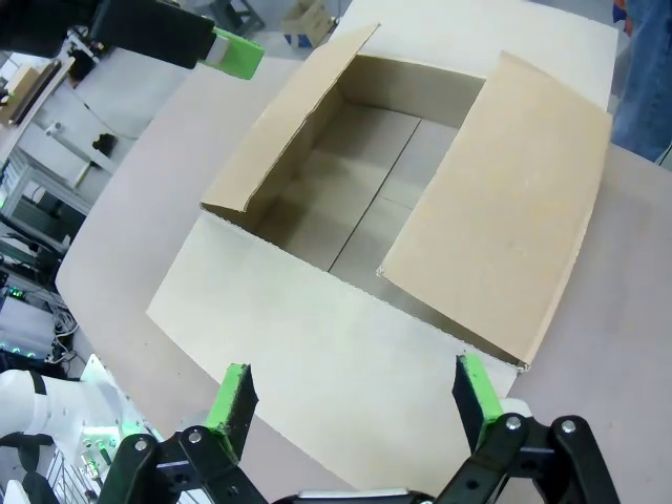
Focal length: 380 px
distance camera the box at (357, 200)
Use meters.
Roughly 0.440 m
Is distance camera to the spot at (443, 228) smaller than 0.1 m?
No
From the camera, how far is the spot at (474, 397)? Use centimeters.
Roughly 11.2 cm
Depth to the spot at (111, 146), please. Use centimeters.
Roughly 228.6 cm
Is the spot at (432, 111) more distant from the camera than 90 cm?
No
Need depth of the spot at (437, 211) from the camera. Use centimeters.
Roughly 25.8 cm
